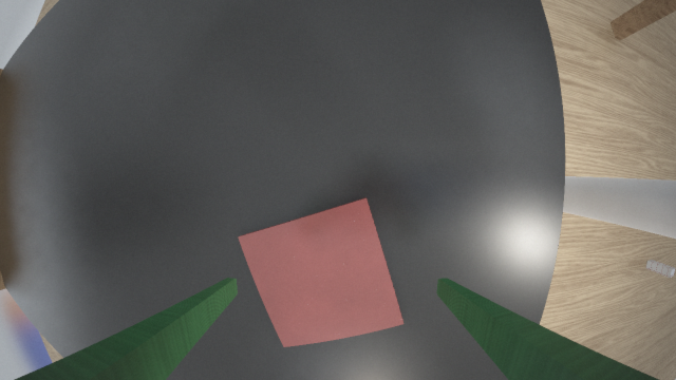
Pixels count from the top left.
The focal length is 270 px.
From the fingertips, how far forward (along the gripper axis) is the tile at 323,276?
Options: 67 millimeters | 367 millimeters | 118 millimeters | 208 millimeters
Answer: 67 millimeters
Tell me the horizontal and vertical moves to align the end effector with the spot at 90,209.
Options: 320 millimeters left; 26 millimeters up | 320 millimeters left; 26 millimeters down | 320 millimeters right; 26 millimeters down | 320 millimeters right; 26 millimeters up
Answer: 320 millimeters left; 26 millimeters up
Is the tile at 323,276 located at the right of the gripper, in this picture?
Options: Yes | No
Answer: No
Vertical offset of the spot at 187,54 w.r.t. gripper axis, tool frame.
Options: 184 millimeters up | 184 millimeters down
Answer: 184 millimeters up
